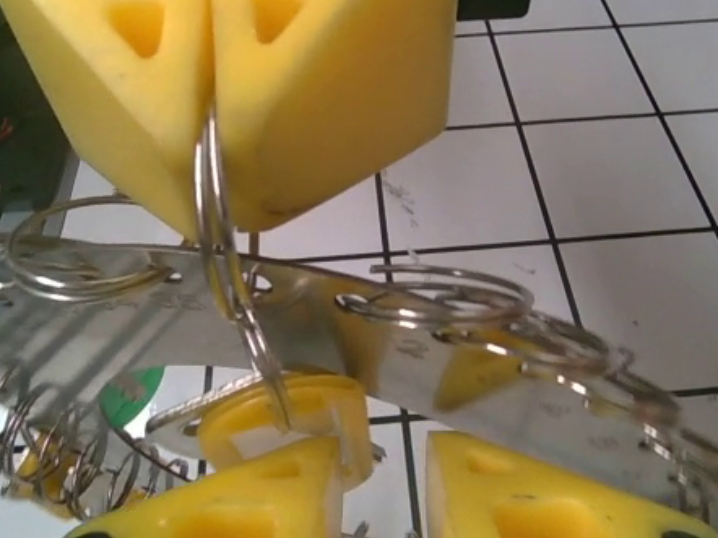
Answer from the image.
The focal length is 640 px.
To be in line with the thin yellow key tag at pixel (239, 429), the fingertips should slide 0.9 in left.
